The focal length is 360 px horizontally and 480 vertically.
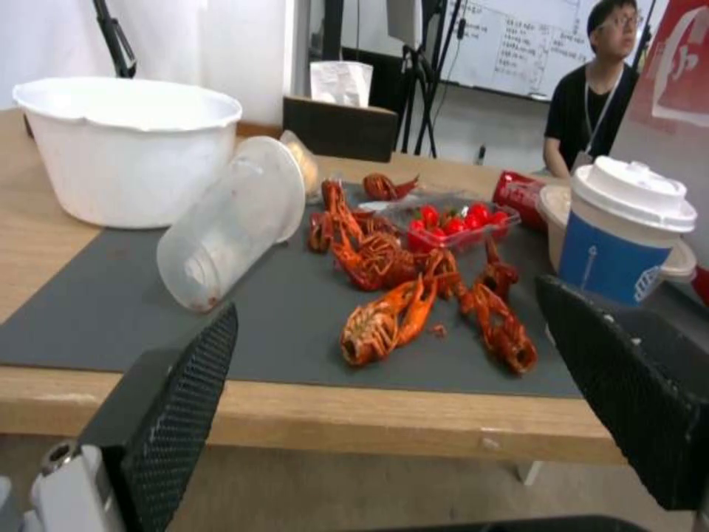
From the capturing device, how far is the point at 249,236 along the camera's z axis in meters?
0.322

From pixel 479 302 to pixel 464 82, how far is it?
2.496 metres

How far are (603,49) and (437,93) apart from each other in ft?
3.937

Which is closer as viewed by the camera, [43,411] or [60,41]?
[43,411]

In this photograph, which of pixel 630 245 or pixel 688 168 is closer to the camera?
pixel 630 245

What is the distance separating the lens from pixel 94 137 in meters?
0.333

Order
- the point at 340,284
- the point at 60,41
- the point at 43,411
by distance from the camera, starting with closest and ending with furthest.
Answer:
the point at 43,411, the point at 340,284, the point at 60,41

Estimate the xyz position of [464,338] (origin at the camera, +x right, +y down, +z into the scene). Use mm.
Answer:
(99, 47, 323)

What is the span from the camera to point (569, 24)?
243.6cm

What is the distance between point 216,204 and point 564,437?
302 millimetres

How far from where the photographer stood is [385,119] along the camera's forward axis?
728 millimetres

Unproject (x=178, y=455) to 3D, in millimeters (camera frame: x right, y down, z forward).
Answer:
(-40, 32, 81)

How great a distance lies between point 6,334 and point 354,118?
58.8 cm

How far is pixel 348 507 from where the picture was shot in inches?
41.51

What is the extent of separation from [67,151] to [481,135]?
9.749 ft

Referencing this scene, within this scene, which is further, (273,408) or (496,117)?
(496,117)

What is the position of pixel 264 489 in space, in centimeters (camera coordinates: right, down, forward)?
(-26.6, 48.5, 105.2)

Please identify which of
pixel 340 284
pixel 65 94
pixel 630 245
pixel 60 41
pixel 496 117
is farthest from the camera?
pixel 496 117

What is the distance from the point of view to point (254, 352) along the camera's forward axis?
274mm

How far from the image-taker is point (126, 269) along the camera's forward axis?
1.094 ft

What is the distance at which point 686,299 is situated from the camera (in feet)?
1.475

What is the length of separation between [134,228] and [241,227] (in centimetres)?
16.0

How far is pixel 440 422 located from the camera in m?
0.246
